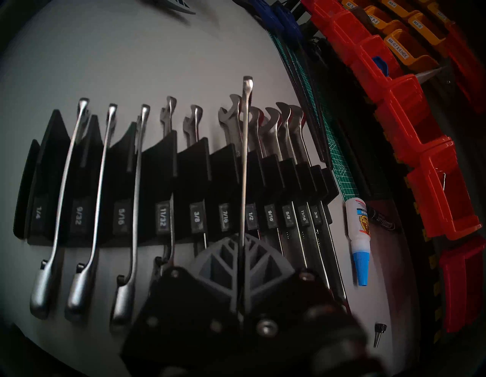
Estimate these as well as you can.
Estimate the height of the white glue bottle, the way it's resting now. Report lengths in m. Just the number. 0.020
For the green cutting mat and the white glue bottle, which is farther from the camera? green cutting mat
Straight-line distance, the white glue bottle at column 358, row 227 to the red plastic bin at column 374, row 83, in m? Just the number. 0.209
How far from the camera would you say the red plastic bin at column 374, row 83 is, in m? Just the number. 0.233
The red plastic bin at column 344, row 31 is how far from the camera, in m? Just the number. 0.300
